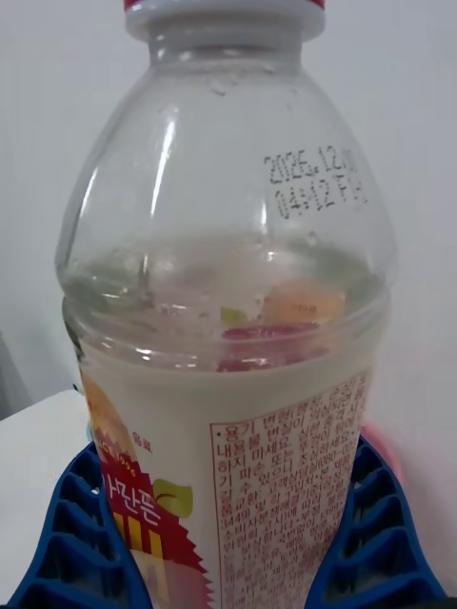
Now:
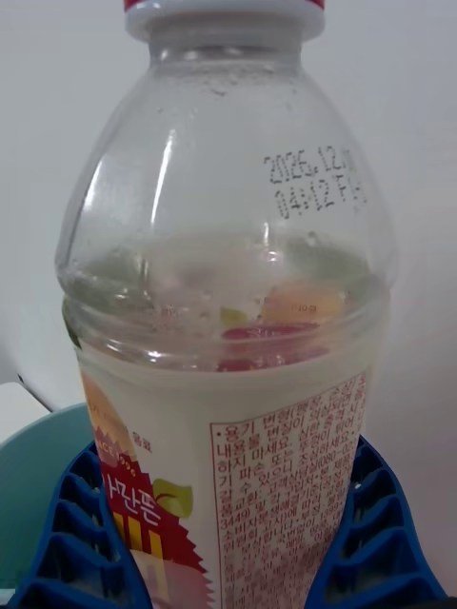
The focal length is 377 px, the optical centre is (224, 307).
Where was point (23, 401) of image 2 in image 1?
[80, 403]
